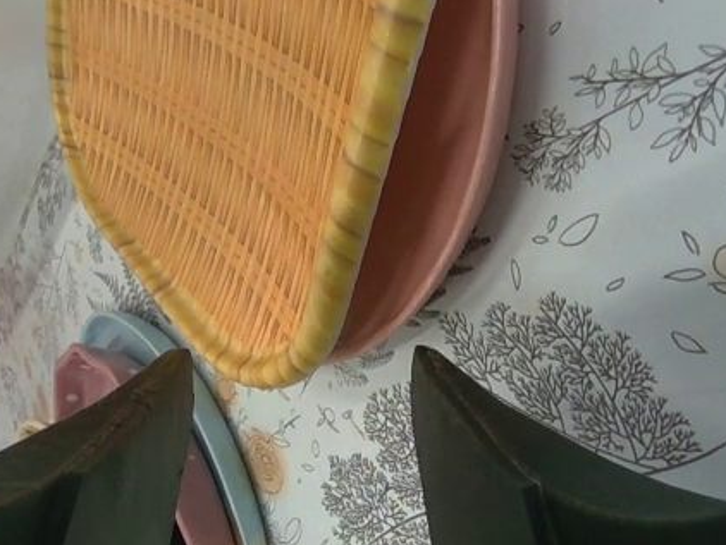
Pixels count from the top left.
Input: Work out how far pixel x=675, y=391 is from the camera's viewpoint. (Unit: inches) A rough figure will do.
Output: 6 inches
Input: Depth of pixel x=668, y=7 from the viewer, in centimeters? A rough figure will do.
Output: 13 centimeters
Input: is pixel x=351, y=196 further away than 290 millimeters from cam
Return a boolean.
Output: False
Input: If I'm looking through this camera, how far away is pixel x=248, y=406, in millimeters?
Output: 286 millimeters
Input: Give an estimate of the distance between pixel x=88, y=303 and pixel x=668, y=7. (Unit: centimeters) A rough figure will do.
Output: 37 centimeters
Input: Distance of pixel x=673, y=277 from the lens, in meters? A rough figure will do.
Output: 0.14 meters
